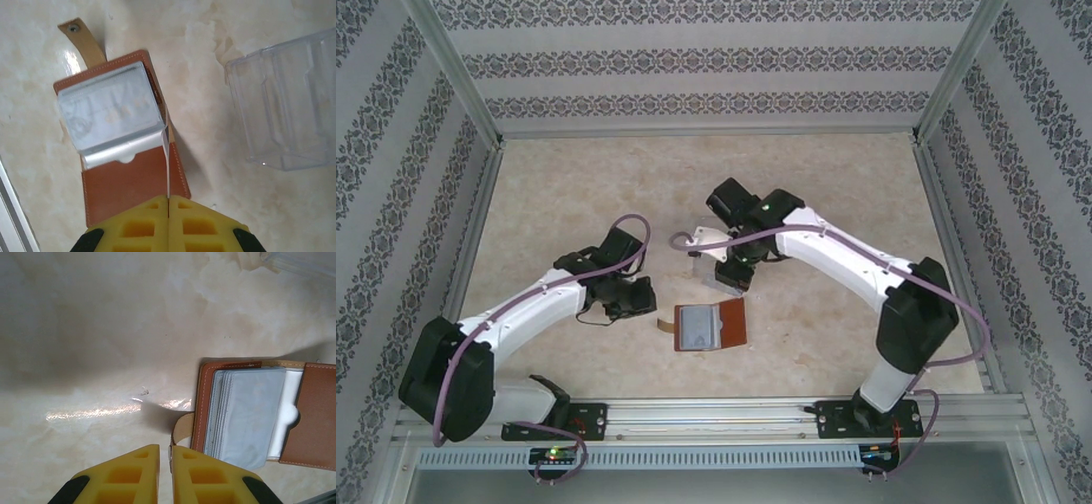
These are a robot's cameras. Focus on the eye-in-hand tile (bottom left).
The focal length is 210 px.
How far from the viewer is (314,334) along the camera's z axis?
0.190 meters

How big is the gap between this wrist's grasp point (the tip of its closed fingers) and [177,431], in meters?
0.071

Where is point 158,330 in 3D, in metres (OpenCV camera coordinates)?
(-0.004, -0.032, 0.135)

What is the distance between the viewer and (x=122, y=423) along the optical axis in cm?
14.7

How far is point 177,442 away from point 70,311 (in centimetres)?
12.1

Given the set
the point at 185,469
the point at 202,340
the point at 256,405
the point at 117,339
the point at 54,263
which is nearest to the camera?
the point at 185,469

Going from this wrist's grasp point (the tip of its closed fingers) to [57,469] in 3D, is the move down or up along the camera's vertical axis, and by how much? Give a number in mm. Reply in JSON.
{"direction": "down", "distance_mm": 27}

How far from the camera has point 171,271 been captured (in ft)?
0.417

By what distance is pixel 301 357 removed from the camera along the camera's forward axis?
19.3cm

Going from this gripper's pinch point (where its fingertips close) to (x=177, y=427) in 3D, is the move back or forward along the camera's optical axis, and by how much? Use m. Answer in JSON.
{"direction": "forward", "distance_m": 0.069}

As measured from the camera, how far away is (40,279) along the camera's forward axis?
0.105 meters

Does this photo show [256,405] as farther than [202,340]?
Yes

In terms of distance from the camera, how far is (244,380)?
0.524 feet

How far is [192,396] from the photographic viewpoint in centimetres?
16.1

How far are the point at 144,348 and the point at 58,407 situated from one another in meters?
0.065

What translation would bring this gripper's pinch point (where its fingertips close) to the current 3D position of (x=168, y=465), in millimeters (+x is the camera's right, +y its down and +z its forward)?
(2, 38, 81)

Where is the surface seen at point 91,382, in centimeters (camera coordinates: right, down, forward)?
(-4.6, 0.2, 13.0)

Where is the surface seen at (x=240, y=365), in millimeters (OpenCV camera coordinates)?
(60, -12, 163)

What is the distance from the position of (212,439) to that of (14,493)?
14.5cm

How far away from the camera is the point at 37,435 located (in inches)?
5.04

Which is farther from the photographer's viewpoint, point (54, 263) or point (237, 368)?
point (237, 368)

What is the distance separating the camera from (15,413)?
0.120 m

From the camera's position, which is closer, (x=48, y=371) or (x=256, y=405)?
(x=48, y=371)

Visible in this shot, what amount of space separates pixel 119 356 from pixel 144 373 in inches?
0.79

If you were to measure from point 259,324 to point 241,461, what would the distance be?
11.9 centimetres

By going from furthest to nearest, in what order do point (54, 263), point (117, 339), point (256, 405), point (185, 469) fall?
point (256, 405) > point (117, 339) > point (54, 263) > point (185, 469)

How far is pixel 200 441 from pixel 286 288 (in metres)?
0.141
